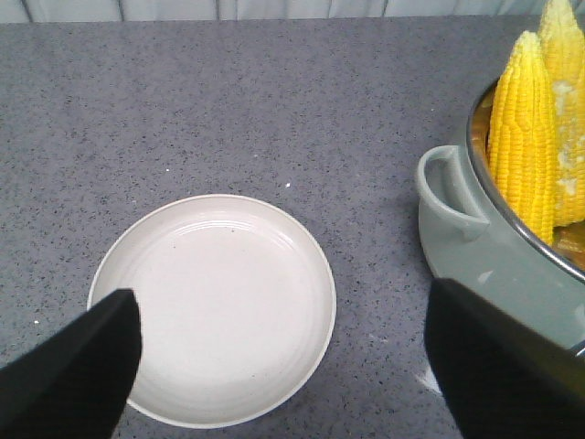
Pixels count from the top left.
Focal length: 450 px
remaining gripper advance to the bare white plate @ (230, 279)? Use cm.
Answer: 23.7
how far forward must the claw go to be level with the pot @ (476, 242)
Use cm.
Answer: 18.3
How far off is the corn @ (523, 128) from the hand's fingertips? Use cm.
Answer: 28.2
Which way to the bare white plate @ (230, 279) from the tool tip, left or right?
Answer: left
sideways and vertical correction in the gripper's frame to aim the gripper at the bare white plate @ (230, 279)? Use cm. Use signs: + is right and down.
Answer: -4.0, 13.5
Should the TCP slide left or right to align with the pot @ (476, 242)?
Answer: right
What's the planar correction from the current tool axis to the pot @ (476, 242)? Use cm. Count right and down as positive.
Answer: 13.9, 7.3
